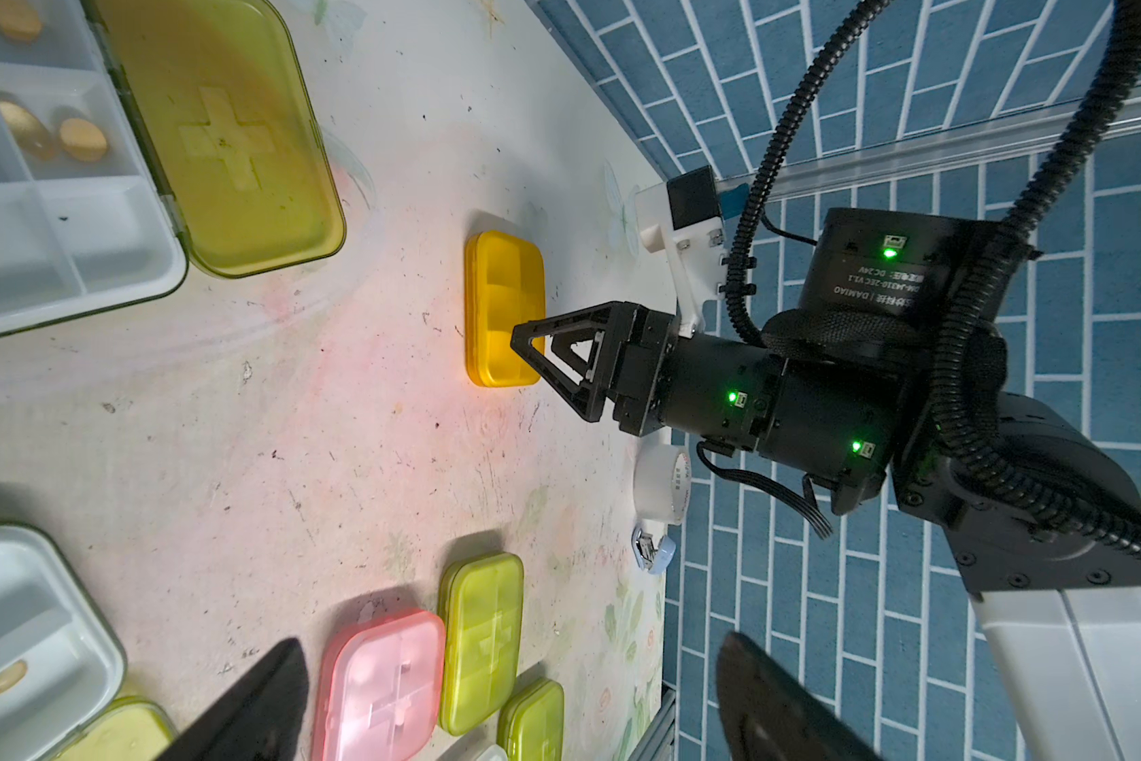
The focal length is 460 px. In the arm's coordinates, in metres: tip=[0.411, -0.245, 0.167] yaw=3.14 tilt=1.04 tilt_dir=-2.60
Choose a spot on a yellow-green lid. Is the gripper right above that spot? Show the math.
Yellow-green lid: pixel (197, 37)
Going straight down, the gripper lands at: (196, 517)
Error right in the picture ≈ 0.000 m
Error up in the picture ≈ 0.176 m
Picture right, in the arm's axes = (cos(yaw), sin(yaw)) = (cos(3.14), sin(3.14)) = (-1.000, 0.002)
Picture up, in the arm's axes = (-sin(yaw), cos(yaw)) = (-0.002, -1.000)
Move = error right × picture right + error up × picture up = 0.000 × (-1.000, 0.002) + 0.176 × (-0.002, -1.000) = (0.000, -0.176) m
Target = tip + move = (0.411, -0.245) + (0.000, -0.176) = (0.411, -0.421) m
Length of the move = √(0.000² + (-0.176)²) = 0.176 m
Lined up (within 0.02 m)? 0.176 ≥ 0.02, so no
